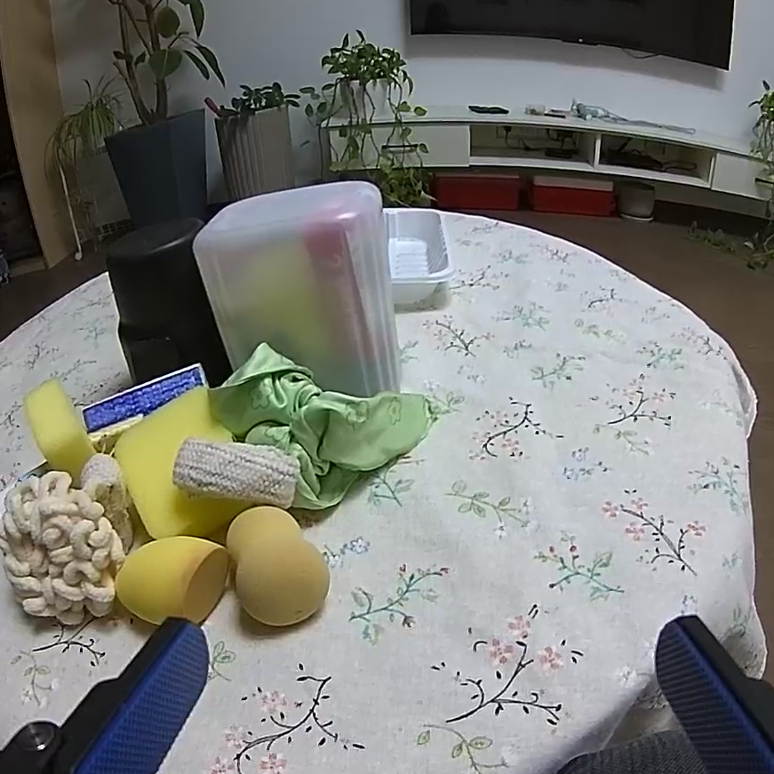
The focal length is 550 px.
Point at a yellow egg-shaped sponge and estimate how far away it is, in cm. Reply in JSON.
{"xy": [173, 577], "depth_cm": 19.8}
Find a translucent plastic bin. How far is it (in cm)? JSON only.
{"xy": [292, 264], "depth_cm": 26.1}
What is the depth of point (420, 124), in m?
1.638
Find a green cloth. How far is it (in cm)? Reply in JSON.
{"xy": [273, 404], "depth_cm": 25.0}
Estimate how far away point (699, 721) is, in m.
0.085
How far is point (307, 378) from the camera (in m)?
0.272
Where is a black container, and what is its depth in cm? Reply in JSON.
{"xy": [159, 163], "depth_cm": 162.6}
